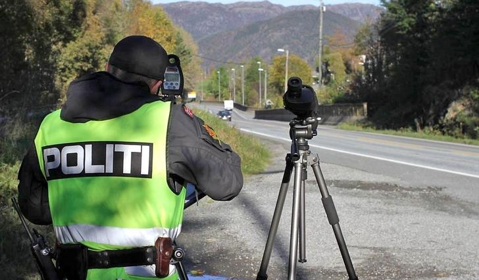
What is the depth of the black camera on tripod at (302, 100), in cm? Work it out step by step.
Edges: (300, 78), (300, 118)
Real size ≈ 25.1 cm
Apparent size = 118 − 78 = 40 px
Focal length ≈ 590 px
Depth = focal length × real size / apparent size = 590 × 25.1 / 40 = 370.2 cm
